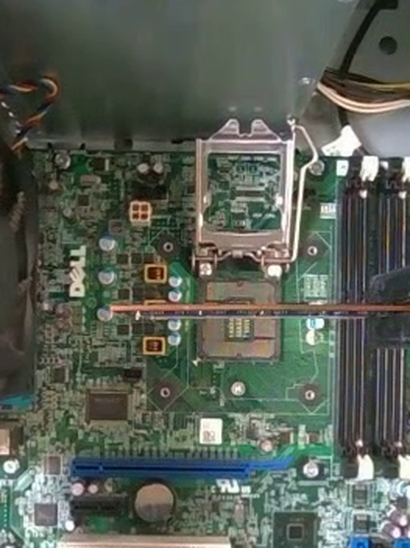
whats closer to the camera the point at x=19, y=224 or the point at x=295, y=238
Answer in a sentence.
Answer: When the point at x=19, y=224 and the point at x=295, y=238 are compared by distance to the camera, the closer is the point at x=19, y=224.
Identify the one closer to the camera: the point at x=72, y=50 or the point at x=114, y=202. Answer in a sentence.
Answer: Weighing the point at x=72, y=50 against the point at x=114, y=202 for camera distance, the nearer is the point at x=72, y=50.
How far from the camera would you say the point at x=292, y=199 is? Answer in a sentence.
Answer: The point at x=292, y=199 appears at a camera distance of 32.7 cm.
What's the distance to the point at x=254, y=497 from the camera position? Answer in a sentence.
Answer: The camera is separated from the point at x=254, y=497 by 30.9 cm.
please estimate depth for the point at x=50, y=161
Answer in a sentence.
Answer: The distance between the lens and the point at x=50, y=161 is 32.7 cm.
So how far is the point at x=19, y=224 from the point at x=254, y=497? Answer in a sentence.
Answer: The straight-line distance between the point at x=19, y=224 and the point at x=254, y=497 is 17.9 cm.
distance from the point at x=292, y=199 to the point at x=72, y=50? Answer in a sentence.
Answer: Measured in 3D, the distance from the point at x=292, y=199 to the point at x=72, y=50 is 13.4 cm.
